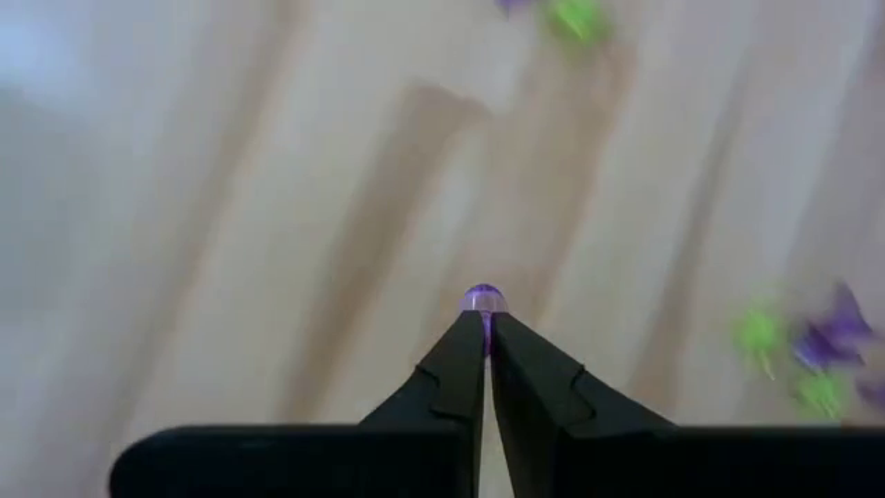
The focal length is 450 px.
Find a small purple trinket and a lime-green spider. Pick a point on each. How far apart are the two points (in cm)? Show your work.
Small purple trinket: pixel (484, 298), depth: about 18.0 cm
Lime-green spider: pixel (761, 334), depth: about 18.5 cm
Difference in the image plane: about 11.7 cm
Depth difference = 18.5 - 18.0 = 0.5 cm
Distance = sqrt(difference in the image plane^2 + depth difference^2) = sqrt(11.7^2 + 0.5^2) = 11.7 cm
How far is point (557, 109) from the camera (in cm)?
18.4
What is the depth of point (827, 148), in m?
0.188
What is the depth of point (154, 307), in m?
0.175
